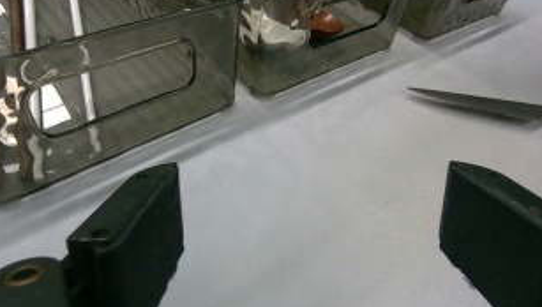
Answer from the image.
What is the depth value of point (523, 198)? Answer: approximately 7.5 centimetres
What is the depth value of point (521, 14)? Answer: approximately 42.2 centimetres
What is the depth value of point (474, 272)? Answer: approximately 8.5 centimetres
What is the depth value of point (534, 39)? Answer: approximately 38.4 centimetres
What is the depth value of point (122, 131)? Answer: approximately 20.9 centimetres
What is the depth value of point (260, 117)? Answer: approximately 25.7 centimetres
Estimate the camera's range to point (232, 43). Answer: approximately 22.1 centimetres
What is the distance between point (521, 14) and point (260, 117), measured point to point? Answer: approximately 35.7 centimetres
